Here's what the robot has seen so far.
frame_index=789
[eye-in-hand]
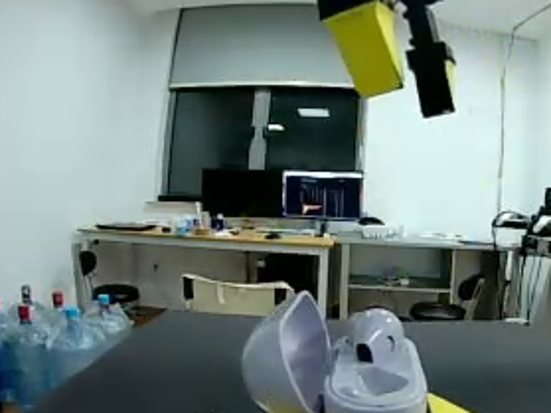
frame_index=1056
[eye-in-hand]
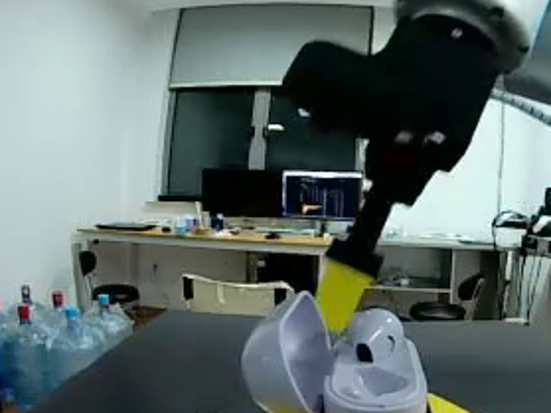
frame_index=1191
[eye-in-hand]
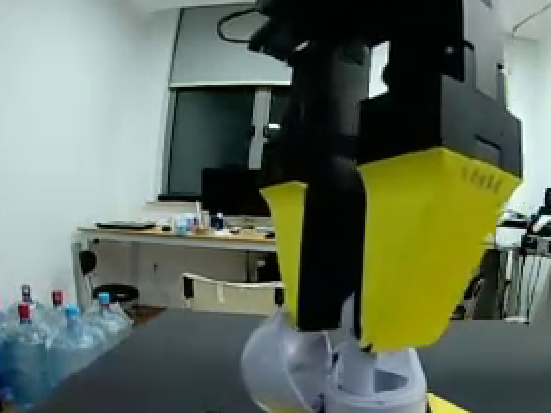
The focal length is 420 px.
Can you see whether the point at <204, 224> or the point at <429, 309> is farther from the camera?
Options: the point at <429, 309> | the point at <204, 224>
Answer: the point at <204, 224>
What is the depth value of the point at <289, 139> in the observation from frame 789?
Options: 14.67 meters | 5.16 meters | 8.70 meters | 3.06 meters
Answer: 3.06 meters
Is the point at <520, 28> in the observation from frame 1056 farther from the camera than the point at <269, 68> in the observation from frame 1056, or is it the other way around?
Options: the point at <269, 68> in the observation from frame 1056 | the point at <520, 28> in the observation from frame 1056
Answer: the point at <269, 68> in the observation from frame 1056
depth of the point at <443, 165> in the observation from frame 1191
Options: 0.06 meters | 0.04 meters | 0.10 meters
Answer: 0.06 meters
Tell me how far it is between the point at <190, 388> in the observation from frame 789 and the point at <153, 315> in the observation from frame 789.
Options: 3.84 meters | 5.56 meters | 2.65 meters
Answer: 2.65 meters
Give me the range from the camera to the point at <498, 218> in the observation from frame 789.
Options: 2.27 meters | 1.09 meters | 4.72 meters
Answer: 2.27 meters
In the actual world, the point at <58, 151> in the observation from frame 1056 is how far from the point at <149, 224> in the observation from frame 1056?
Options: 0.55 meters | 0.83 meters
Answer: 0.83 meters
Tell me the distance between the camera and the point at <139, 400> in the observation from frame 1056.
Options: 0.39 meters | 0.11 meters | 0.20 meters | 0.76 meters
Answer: 0.39 meters
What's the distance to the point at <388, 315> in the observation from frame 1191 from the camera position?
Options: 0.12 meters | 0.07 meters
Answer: 0.07 meters
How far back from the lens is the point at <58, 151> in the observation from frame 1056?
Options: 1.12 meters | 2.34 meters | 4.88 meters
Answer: 2.34 meters
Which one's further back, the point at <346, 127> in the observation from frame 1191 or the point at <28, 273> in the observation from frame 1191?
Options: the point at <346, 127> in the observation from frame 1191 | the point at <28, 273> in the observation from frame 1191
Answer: the point at <28, 273> in the observation from frame 1191
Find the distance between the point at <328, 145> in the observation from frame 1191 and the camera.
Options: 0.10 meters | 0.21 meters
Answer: 0.10 meters
